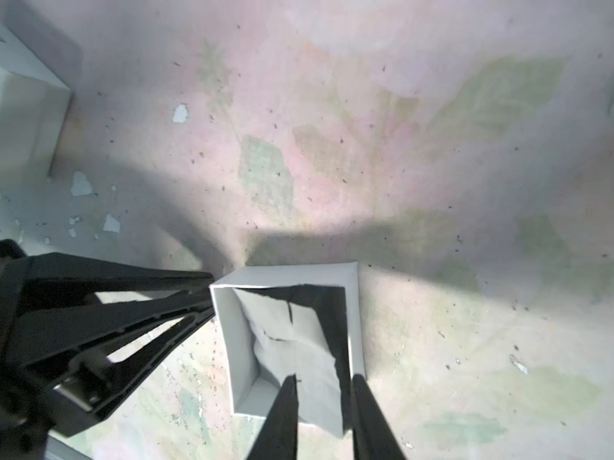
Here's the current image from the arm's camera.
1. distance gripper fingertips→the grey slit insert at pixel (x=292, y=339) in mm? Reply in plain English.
It's 35 millimetres.
